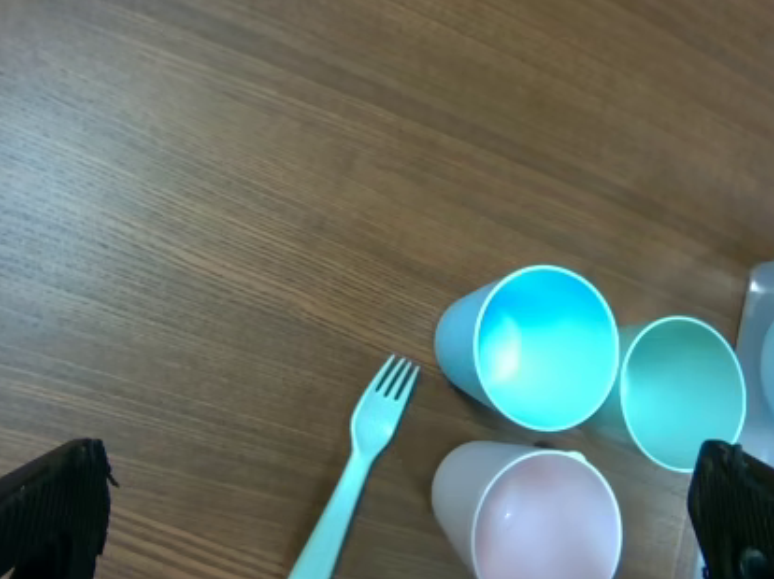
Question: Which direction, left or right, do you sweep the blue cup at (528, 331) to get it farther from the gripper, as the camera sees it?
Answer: right

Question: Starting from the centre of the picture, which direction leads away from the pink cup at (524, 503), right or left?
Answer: left

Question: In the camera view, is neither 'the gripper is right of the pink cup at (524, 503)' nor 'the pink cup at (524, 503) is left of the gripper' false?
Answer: no

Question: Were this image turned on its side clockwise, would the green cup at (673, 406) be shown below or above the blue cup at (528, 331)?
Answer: below

